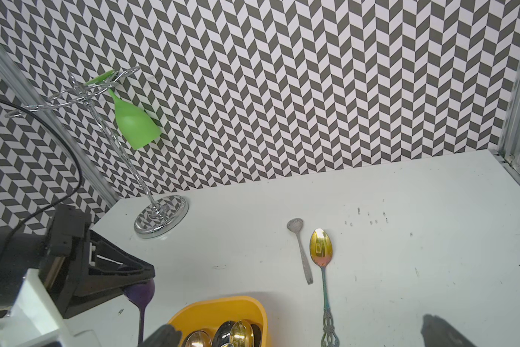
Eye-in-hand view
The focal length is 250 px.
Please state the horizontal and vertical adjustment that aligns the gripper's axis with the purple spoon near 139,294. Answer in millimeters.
178 millimeters to the left / 153 millimeters down.
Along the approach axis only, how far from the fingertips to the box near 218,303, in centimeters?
Around 20.0 centimeters.
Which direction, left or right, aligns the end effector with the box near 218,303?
Left.
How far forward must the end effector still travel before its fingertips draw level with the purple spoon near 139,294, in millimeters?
Around 150 millimeters.
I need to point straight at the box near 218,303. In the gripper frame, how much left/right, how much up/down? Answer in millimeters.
104 millimeters to the left / 227 millimeters down.
